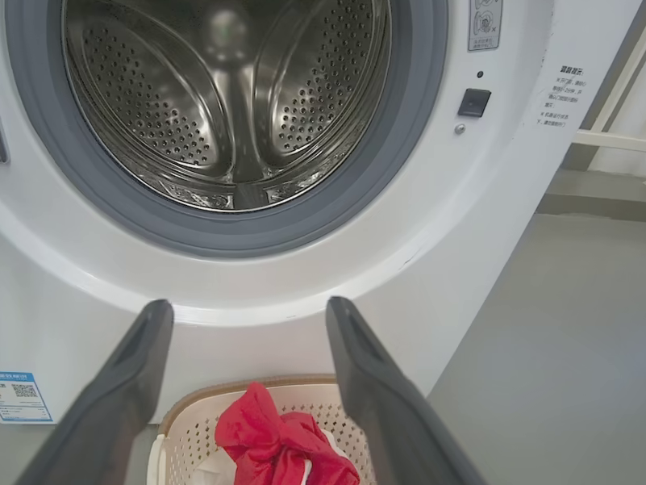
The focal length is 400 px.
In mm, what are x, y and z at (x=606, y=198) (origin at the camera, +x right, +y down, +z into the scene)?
(909, -141, 1427)

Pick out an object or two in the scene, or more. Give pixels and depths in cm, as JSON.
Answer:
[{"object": "blue label", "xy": [15, 395], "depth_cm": 41.4}, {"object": "perforated steel drum", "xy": [231, 85], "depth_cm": 58.9}]

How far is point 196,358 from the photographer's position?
43.2 centimetres

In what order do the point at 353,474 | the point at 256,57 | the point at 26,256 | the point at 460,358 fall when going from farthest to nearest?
1. the point at 460,358
2. the point at 256,57
3. the point at 353,474
4. the point at 26,256

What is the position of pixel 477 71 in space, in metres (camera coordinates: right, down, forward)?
(0.120, -0.135, 0.334)

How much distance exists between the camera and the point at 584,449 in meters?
0.631

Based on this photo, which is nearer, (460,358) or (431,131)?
(431,131)

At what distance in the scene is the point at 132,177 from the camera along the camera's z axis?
1.144 feet

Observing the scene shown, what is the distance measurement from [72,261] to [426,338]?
1.301 feet

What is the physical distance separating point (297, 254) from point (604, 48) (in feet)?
0.967

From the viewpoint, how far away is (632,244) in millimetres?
1252

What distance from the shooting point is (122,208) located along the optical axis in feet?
1.091

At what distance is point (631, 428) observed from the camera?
0.686 m

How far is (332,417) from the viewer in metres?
0.494

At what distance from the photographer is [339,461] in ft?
1.231

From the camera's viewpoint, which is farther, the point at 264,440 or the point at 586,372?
the point at 586,372

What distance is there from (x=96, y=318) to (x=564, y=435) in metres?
0.686

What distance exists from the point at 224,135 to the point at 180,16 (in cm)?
18.7
